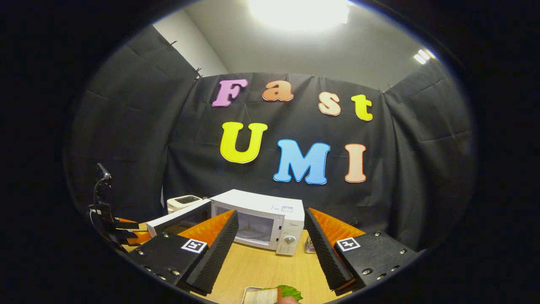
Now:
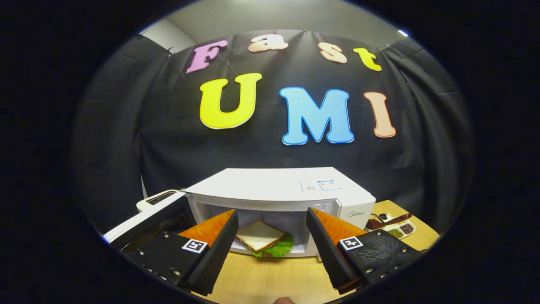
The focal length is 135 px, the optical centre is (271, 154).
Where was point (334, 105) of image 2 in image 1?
[316, 156]
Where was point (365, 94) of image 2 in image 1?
[346, 146]
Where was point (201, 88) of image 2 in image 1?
[223, 125]
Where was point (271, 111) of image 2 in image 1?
[270, 155]
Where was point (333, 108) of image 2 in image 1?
[315, 158]
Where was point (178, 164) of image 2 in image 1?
[197, 178]
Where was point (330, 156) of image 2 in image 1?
[305, 192]
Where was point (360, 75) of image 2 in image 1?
[348, 127]
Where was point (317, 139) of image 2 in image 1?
[297, 179]
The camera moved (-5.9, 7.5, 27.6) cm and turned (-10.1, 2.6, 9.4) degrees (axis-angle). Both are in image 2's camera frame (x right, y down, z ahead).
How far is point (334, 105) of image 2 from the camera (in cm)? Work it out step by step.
In image 1: (316, 156)
Lens distortion: too large to triangulate
Depth ~ 54.3 cm
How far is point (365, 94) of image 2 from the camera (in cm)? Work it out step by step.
In image 1: (346, 146)
Lens distortion: too large to triangulate
Depth ~ 52.3 cm
